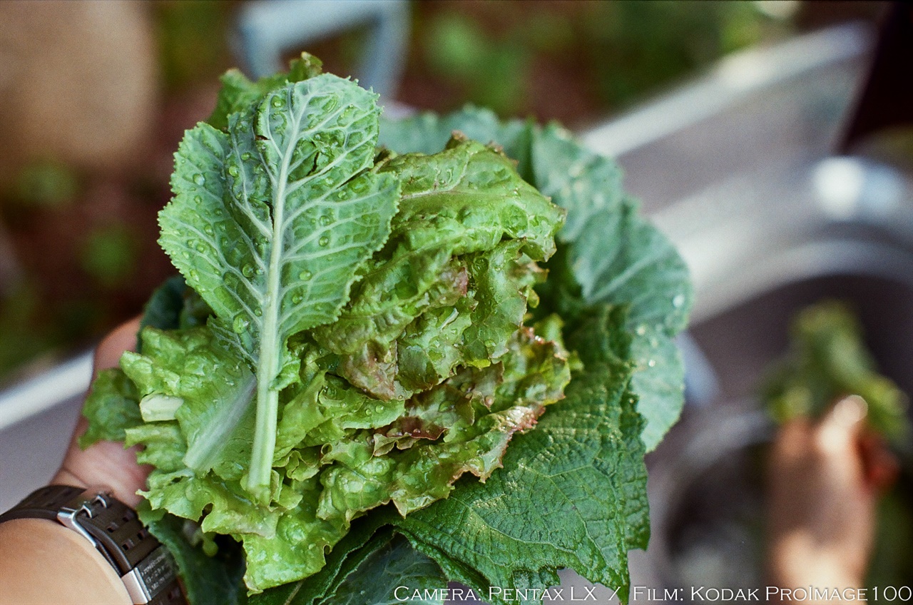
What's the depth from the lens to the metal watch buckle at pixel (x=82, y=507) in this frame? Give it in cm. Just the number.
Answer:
47.1
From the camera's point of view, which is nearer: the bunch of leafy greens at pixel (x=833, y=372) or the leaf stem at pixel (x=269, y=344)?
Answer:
leaf stem
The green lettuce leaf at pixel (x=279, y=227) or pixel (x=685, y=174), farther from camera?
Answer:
pixel (x=685, y=174)
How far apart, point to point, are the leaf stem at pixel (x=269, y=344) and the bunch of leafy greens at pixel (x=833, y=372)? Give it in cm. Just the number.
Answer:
48.7
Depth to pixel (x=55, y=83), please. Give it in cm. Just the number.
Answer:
98.2
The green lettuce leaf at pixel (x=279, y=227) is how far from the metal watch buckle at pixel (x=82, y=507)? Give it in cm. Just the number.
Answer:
17.8
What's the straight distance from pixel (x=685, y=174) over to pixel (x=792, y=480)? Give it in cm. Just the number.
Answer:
26.9
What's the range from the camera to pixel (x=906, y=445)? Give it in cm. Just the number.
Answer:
75.4
